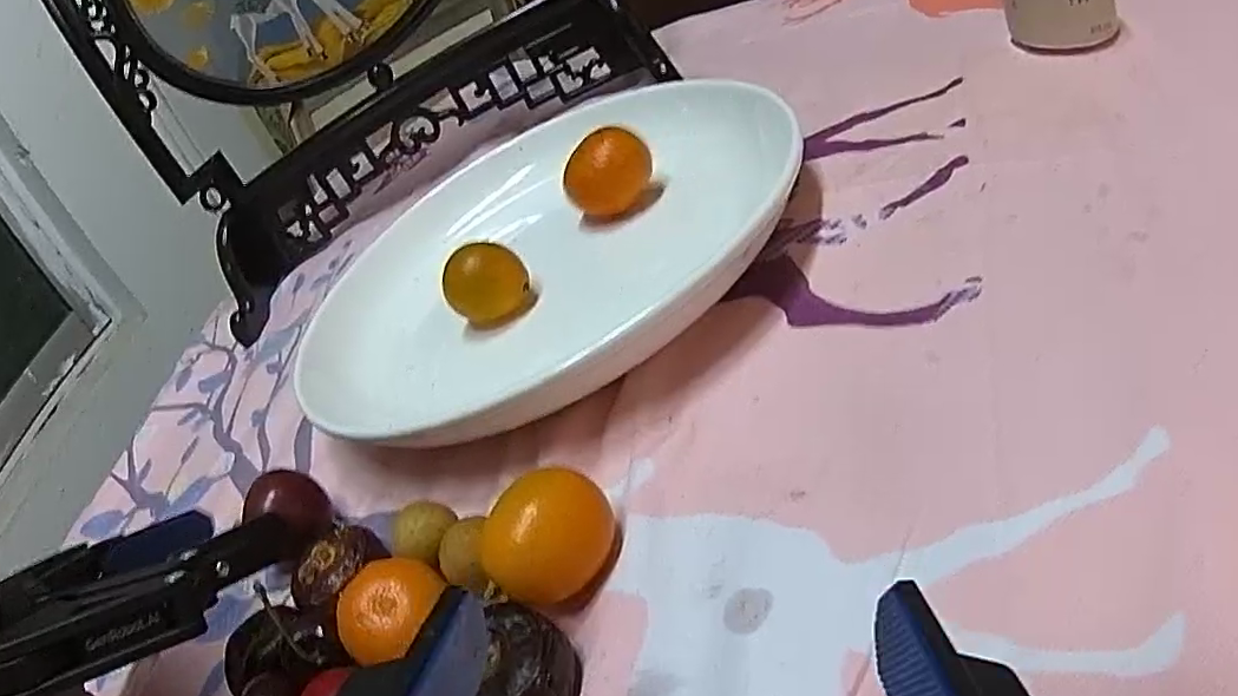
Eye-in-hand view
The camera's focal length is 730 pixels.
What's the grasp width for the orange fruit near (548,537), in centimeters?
3.8
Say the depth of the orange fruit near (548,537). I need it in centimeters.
18.9
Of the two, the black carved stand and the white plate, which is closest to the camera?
white plate
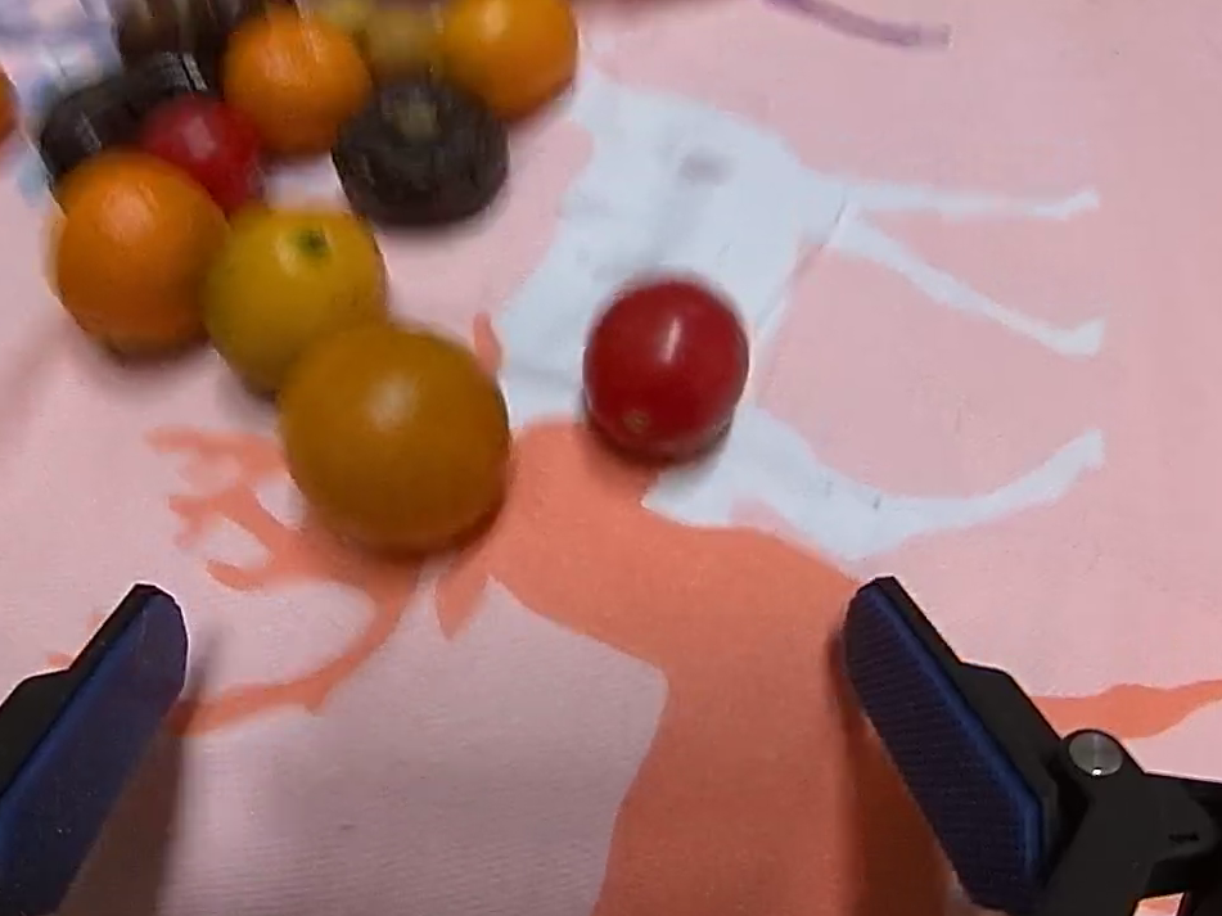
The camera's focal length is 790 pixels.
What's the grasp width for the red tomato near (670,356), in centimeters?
2.7
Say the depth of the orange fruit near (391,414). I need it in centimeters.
11.5
